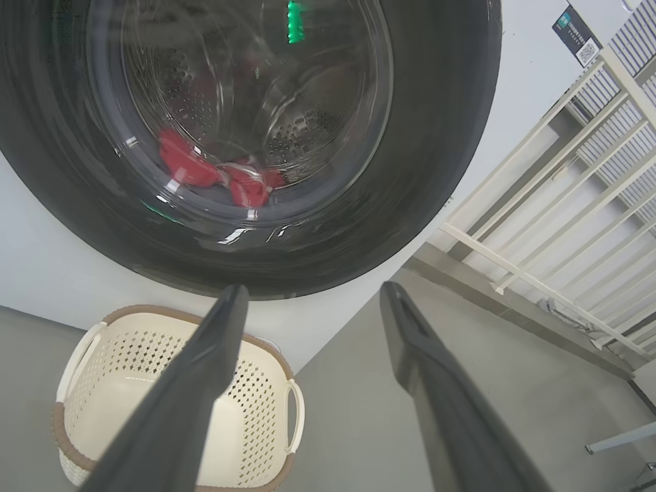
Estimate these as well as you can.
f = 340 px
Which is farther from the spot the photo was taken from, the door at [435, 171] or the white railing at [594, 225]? When the door at [435, 171] and the white railing at [594, 225] are compared by camera distance, the farther is the white railing.
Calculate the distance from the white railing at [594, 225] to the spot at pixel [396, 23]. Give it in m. From the white railing at [594, 225] to the spot at pixel [396, 23] it is 1.716 m.
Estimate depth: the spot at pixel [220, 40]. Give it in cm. The camera sees the spot at pixel [220, 40] at a depth of 36.7 cm.
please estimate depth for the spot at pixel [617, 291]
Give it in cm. The depth of the spot at pixel [617, 291] is 180.2 cm.
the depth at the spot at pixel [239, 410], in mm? Seen from the camera, the spot at pixel [239, 410] lies at a depth of 566 mm.
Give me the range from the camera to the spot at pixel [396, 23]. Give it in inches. From the viewpoint of this photo, the spot at pixel [396, 23] is 12.0 in away.
